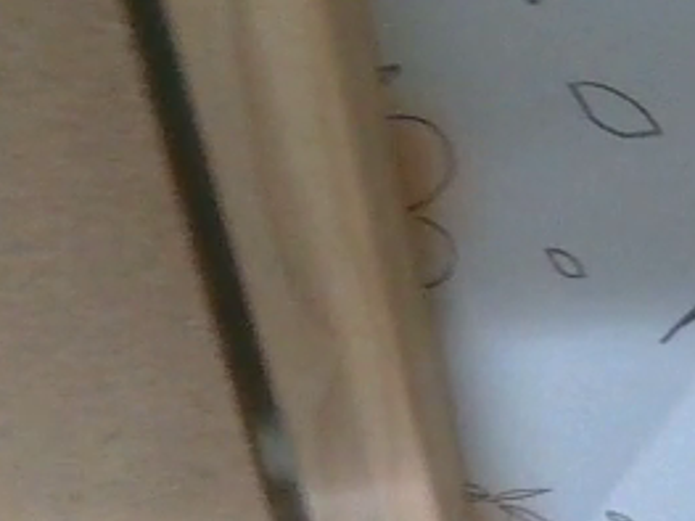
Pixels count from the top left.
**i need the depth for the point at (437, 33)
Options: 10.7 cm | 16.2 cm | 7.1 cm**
10.7 cm

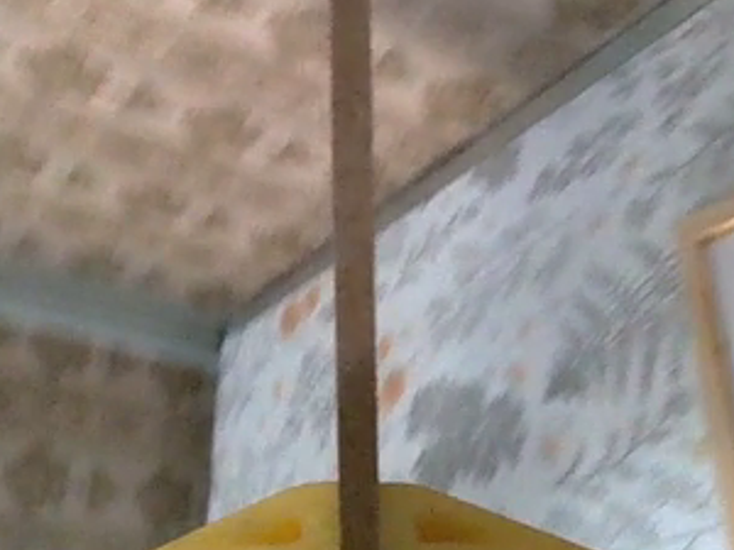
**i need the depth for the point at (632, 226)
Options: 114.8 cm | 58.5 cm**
58.5 cm

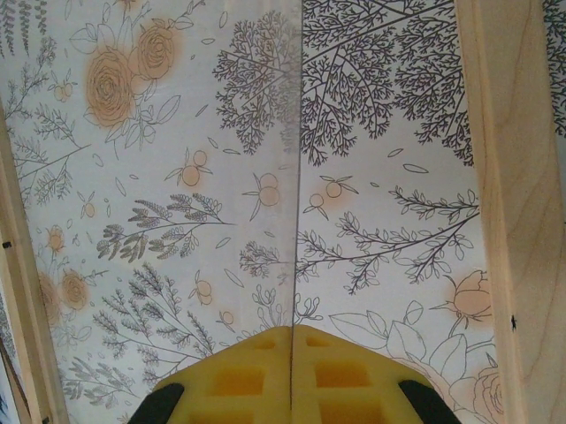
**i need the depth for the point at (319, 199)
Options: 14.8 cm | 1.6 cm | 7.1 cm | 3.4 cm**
14.8 cm

